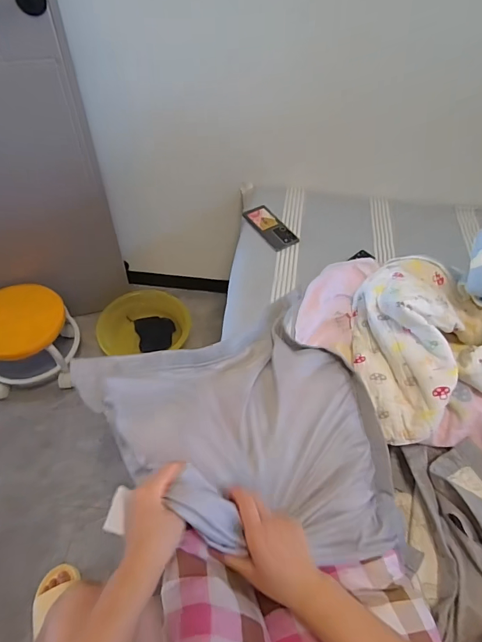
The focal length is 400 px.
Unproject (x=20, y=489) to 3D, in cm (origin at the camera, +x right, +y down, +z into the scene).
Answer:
(-59.4, 45.4, 106.9)

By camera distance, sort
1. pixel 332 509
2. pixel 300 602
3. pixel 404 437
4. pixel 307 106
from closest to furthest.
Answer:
1. pixel 300 602
2. pixel 332 509
3. pixel 404 437
4. pixel 307 106

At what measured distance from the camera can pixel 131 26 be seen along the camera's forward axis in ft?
3.88

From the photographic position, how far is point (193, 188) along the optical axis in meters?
1.40

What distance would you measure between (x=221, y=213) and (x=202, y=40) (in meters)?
0.53

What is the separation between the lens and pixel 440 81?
1.06 m

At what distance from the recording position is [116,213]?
1.39 m

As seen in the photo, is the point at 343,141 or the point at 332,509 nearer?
the point at 332,509

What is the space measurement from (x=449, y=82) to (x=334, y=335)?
2.651 ft

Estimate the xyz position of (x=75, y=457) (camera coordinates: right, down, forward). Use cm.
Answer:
(-46.8, 38.6, 112.5)

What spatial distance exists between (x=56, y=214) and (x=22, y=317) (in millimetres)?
354

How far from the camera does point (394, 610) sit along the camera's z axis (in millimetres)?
467

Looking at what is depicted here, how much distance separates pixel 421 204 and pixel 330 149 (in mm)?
326

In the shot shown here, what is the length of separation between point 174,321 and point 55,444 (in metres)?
0.52

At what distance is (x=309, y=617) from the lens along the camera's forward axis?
16.03 inches

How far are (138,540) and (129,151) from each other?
4.095 ft

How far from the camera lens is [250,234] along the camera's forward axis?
3.310 feet

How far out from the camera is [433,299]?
653 mm

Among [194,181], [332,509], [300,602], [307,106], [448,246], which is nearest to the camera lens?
[300,602]

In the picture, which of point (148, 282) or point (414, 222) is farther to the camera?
point (148, 282)

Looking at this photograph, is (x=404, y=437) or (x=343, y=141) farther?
(x=343, y=141)

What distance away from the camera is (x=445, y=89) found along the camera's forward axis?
1.06 metres

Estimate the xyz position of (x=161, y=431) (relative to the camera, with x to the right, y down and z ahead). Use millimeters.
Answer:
(-105, 146, 526)
